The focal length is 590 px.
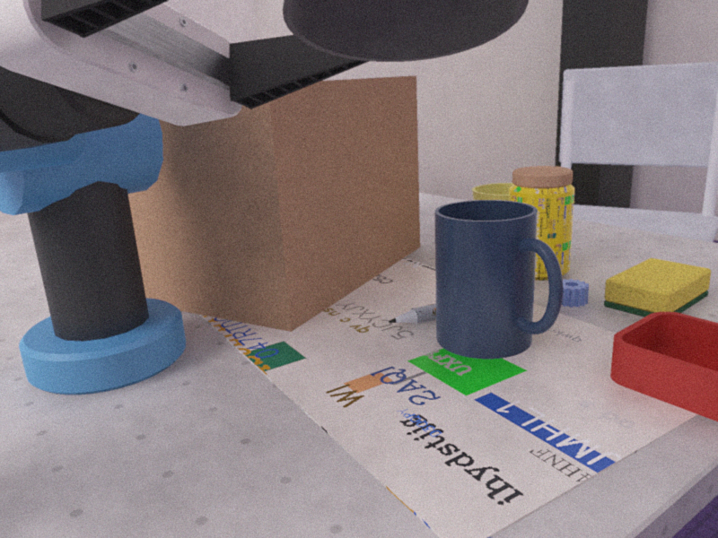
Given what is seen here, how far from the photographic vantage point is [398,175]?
71.5 cm

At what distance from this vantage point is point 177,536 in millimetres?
309

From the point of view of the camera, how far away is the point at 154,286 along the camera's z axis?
2.055 ft

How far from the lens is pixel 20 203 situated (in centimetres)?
41.6

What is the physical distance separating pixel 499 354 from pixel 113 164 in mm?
333

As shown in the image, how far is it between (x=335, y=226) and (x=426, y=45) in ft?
1.078

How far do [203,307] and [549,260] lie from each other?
342mm

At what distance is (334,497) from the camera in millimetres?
332

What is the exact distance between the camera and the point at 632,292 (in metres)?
0.547

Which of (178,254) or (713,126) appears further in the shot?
(713,126)

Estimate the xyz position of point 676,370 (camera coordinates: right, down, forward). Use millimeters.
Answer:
(210, 67, 392)

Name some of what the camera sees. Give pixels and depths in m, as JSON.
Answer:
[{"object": "sponge", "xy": [657, 287], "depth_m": 0.536}, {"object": "gear", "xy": [574, 293], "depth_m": 0.574}, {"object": "mug", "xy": [490, 278], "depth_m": 0.457}]

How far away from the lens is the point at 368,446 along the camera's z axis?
373mm

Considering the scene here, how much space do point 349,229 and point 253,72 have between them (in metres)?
0.305

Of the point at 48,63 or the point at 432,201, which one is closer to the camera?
the point at 48,63

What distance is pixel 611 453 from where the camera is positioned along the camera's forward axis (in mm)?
354

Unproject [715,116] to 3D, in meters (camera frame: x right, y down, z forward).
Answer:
(0.907, -0.389, 1.510)

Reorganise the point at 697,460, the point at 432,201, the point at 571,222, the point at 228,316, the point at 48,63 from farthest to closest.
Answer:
the point at 432,201 → the point at 571,222 → the point at 228,316 → the point at 697,460 → the point at 48,63
